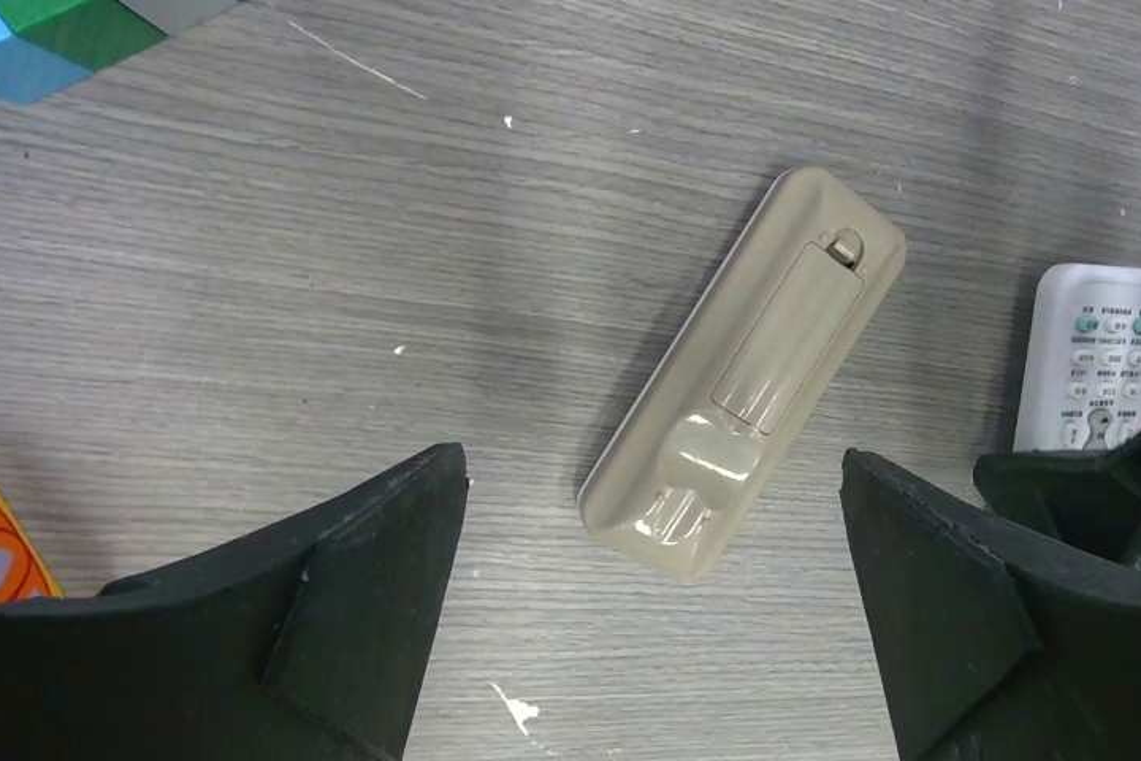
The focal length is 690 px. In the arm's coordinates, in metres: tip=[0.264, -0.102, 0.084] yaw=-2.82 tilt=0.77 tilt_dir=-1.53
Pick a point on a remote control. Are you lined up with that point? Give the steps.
Remote control: at (744, 373)
Where the gripper would land if lowered straight down: (592, 410)
Gap right in the picture ≈ 0.041 m
Gap up in the picture ≈ 0.014 m
Picture right, in the arm's axes = (cos(yaw), sin(yaw)) = (cos(-2.82), sin(-2.82)) = (-0.949, -0.316)
Picture up, in the arm's axes = (-sin(yaw), cos(yaw)) = (0.316, -0.949)
Move = gap right · picture right + gap up · picture up = 0.041 · (-0.949, -0.316) + 0.014 · (0.316, -0.949) = (-0.034, -0.026) m
New position = tip + move = (0.264, -0.102) + (-0.034, -0.026) = (0.230, -0.128) m
Length of the move = √((-0.034)² + (-0.026)²) = 0.043 m
Lined up (within 0.02 m)? 0.043 ≥ 0.02, so no
